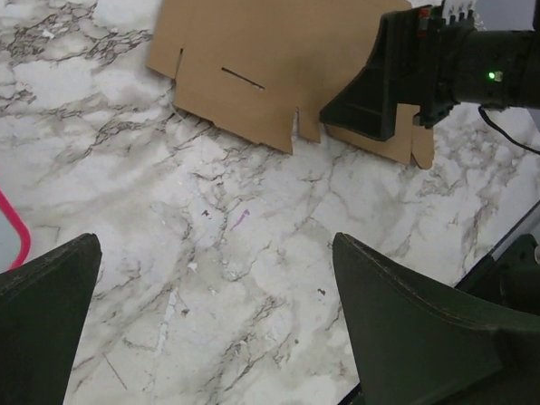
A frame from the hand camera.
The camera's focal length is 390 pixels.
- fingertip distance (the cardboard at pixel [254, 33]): 32 centimeters
